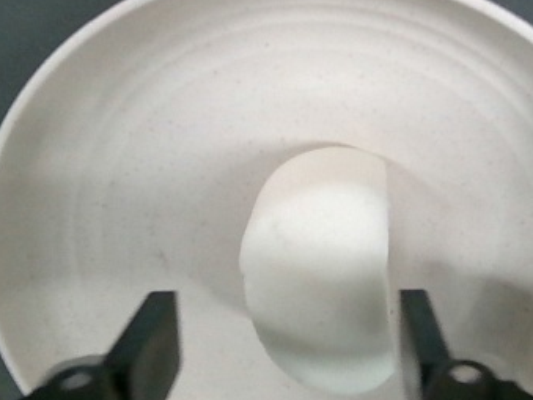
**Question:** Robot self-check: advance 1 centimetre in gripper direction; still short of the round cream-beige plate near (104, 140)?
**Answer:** yes

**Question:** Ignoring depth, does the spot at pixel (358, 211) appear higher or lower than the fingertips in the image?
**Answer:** higher

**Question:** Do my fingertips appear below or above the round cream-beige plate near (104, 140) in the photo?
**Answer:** below

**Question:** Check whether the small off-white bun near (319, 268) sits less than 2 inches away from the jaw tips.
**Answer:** yes

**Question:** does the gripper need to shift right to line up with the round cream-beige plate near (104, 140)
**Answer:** no

